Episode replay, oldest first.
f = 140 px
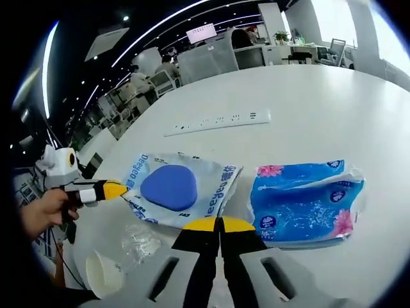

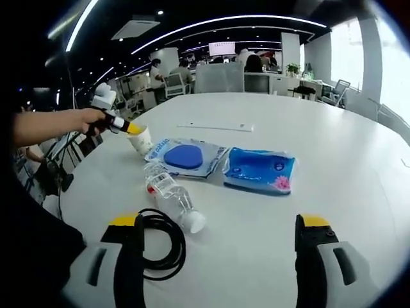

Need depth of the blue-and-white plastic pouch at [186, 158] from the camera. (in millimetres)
333
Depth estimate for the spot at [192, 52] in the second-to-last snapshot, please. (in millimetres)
840
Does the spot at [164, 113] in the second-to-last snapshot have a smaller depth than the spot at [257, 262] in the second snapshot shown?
No.
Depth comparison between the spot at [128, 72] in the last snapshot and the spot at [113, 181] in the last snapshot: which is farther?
spot at [128, 72] in the last snapshot
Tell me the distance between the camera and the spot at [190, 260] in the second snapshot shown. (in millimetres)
161
